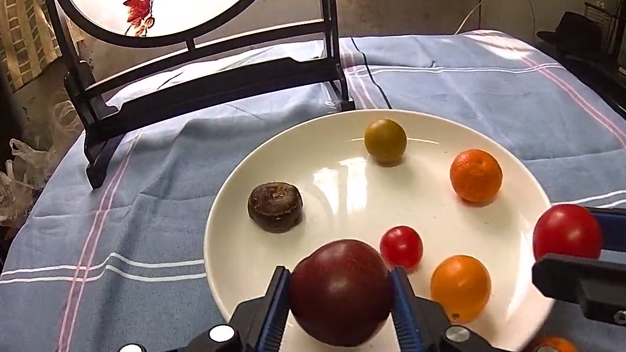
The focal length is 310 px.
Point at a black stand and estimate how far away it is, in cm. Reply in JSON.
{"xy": [105, 125], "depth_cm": 33.5}
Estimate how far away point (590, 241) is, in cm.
8.5
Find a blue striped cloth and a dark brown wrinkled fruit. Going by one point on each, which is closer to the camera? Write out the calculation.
Blue striped cloth: at (105, 268), depth ≈ 20.0 cm
Dark brown wrinkled fruit: at (274, 205), depth ≈ 22.7 cm
Depths: 20.0 < 22.7
Closer to the camera: blue striped cloth
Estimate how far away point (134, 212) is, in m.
0.252
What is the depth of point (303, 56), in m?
0.493
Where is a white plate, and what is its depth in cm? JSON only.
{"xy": [352, 198], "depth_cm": 25.8}
